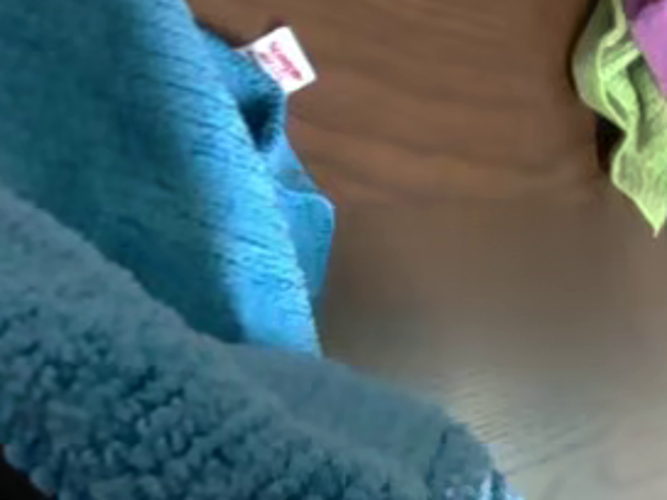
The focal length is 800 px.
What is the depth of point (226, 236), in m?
0.25
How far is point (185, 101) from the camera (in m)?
0.24
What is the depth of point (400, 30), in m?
0.34
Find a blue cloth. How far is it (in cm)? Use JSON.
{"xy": [6, 123], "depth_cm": 21.8}
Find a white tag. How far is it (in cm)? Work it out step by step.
Location: (273, 50)
Edges: (263, 37), (293, 88)
Size in pixels = √((293 - 263)² + (88 - 37)²) = 59 px
Real size ≈ 2.0 cm
Distance = focal length × real size / size in pixels = 800 × 2.0 / 59 = 27.1 cm
